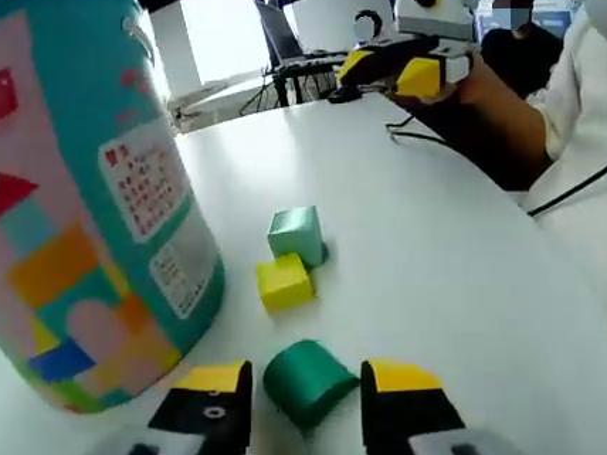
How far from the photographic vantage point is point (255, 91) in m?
2.010

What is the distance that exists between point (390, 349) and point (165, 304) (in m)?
0.113

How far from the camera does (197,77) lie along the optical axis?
4125mm

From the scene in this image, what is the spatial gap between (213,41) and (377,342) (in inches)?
195.02

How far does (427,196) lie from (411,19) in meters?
0.184

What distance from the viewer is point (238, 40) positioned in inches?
152.06

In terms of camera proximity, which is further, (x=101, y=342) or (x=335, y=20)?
(x=335, y=20)

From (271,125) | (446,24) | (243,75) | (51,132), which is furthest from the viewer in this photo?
(243,75)

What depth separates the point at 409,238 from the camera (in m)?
0.199

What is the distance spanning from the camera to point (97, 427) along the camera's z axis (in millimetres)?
107

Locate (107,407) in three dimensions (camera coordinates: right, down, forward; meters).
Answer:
(-0.110, 0.101, 0.117)

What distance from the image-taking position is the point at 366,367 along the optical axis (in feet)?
0.338

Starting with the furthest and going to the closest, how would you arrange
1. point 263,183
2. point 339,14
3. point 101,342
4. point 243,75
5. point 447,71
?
point 243,75 > point 339,14 > point 263,183 > point 447,71 > point 101,342

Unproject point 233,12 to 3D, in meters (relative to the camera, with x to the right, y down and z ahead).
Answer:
(-1.059, -3.315, 3.617)

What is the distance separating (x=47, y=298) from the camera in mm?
86

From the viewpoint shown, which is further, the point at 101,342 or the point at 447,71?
the point at 447,71

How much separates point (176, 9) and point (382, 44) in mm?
5109

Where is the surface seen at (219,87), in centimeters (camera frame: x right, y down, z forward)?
(-131.3, -220.6, 418.4)

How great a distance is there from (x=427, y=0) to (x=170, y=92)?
5.030 meters

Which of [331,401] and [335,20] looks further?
[335,20]

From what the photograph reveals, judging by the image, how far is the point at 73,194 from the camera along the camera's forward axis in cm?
9.0

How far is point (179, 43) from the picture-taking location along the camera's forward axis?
3809 mm

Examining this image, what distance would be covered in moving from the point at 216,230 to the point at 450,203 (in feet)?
0.673
